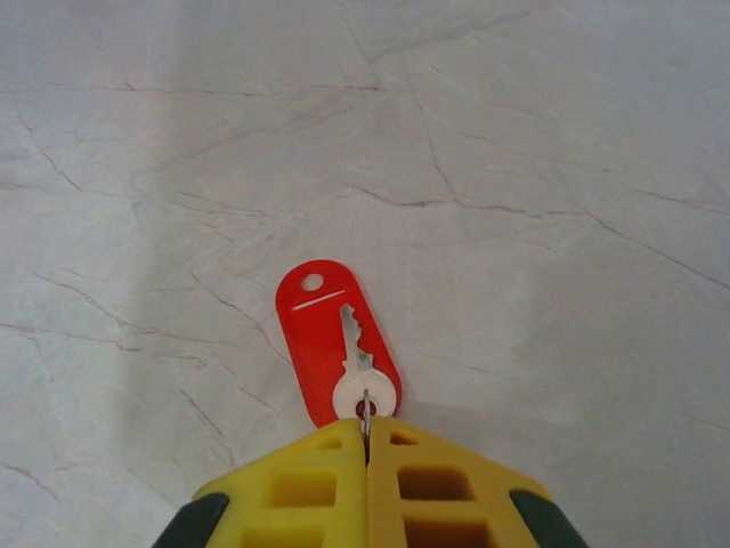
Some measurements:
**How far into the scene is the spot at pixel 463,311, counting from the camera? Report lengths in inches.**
About 4.4in.

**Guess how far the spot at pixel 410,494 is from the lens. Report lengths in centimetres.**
Maybe 7.3cm.

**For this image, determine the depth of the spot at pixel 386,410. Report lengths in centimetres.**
Roughly 9.8cm from the viewpoint.

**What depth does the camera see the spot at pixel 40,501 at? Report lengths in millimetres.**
Its depth is about 100mm.

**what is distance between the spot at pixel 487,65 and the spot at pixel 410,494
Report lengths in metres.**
Just about 0.144m.

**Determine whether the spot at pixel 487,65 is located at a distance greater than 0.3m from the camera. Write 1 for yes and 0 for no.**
0

